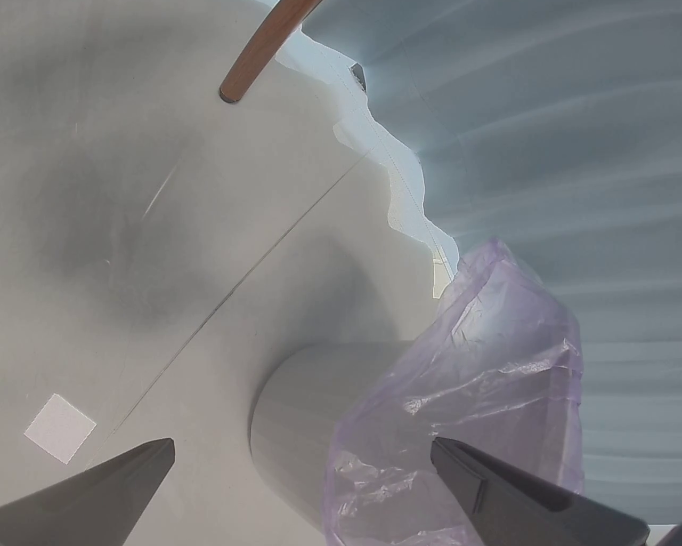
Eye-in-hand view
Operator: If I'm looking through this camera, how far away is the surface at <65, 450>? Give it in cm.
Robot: 11.3 centimetres
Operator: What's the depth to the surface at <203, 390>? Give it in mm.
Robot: 209 millimetres
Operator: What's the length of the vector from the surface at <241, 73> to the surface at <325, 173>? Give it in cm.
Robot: 16.7 centimetres
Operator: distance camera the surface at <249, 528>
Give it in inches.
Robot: 7.9 inches
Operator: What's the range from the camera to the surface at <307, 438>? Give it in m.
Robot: 0.184 metres
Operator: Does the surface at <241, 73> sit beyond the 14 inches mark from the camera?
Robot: no
